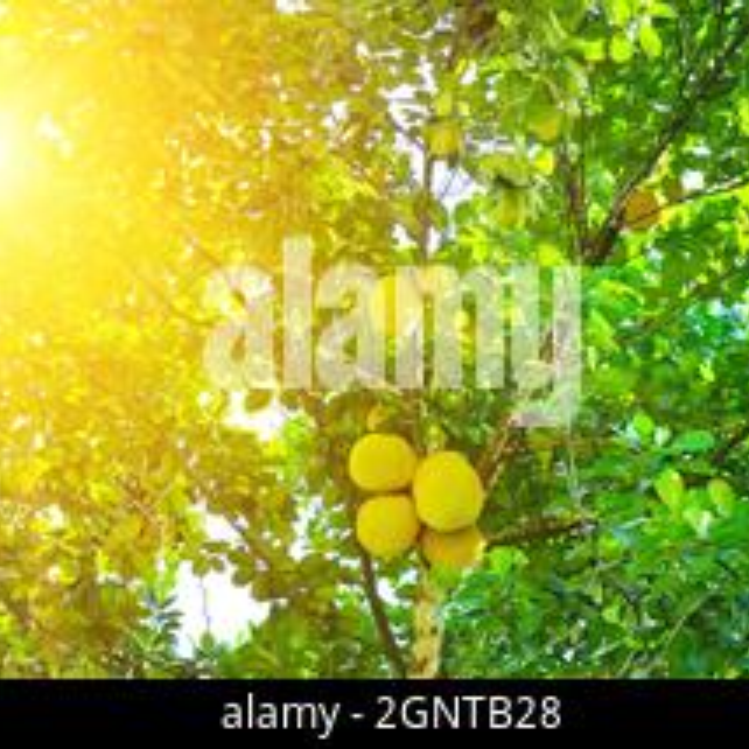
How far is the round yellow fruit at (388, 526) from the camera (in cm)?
388.7
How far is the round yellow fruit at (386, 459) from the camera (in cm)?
382.2
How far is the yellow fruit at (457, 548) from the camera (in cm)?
388.3
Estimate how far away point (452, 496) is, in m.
3.752
